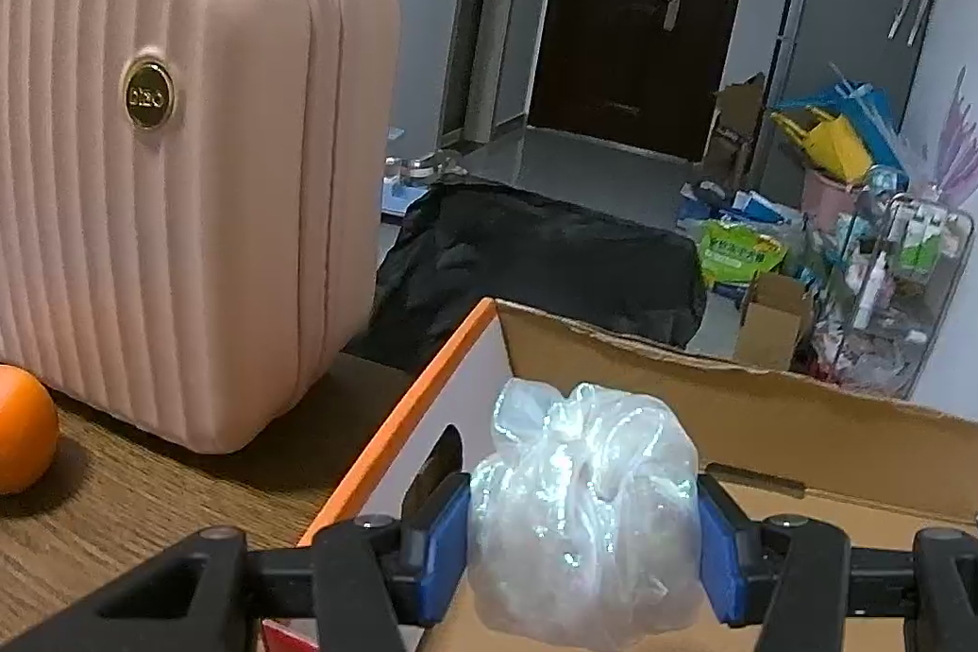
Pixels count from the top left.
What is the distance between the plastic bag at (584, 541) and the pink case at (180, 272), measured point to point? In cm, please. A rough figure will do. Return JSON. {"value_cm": 21}
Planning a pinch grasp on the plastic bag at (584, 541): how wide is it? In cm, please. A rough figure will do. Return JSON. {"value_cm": 4}
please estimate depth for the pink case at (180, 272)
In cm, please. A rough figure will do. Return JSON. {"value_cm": 24}
